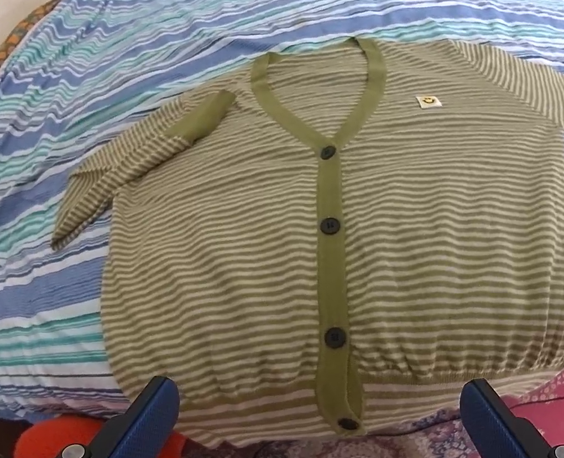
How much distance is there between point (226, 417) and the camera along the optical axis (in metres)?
0.237

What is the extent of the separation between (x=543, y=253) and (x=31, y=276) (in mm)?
537

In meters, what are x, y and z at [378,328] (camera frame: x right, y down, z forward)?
(0.062, 0.064, 0.209)

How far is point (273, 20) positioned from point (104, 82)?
1.161 feet

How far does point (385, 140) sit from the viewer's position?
299 mm

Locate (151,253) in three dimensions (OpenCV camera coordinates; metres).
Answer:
(-0.119, 0.019, 0.295)

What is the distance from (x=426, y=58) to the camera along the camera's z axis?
37.0 cm

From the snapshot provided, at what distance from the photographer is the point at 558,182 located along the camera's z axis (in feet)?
0.722

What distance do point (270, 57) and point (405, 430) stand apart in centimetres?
67.0

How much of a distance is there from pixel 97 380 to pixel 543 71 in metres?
0.615

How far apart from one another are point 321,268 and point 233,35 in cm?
47.9

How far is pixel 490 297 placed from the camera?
0.194m

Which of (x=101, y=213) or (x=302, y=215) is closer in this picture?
(x=302, y=215)

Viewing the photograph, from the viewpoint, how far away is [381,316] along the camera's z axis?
21.2cm

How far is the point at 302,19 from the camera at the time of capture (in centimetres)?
51.0

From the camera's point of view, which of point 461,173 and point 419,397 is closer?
point 419,397

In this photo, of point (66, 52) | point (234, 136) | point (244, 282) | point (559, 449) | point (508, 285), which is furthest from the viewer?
point (66, 52)

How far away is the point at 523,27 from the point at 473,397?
60.0cm

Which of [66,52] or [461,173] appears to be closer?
[461,173]

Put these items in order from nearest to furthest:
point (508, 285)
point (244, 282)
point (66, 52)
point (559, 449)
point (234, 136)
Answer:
point (559, 449) < point (508, 285) < point (244, 282) < point (234, 136) < point (66, 52)

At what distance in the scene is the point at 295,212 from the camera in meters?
0.273

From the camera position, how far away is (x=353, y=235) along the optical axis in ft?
0.809

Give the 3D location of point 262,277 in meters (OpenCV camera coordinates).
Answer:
(-0.014, 0.035, 0.249)
